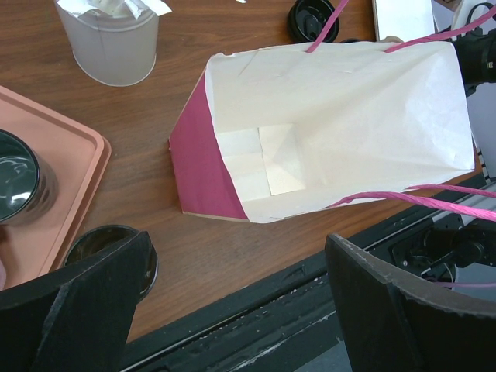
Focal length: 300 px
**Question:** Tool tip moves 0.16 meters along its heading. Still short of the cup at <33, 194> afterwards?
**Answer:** no

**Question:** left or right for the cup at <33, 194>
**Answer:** left

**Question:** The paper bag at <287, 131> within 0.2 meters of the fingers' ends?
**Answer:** no

